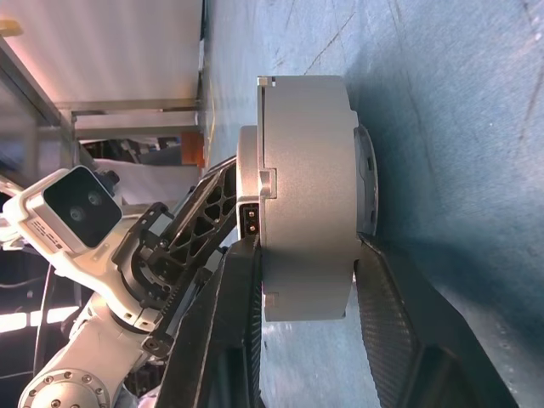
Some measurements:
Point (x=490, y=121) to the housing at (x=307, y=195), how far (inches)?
1.8
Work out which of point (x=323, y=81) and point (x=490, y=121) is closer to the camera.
point (x=490, y=121)
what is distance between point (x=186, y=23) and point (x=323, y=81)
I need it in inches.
27.5
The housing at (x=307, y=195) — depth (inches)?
3.5
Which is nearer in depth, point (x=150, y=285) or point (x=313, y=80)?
point (x=313, y=80)
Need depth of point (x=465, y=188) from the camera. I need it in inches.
3.3
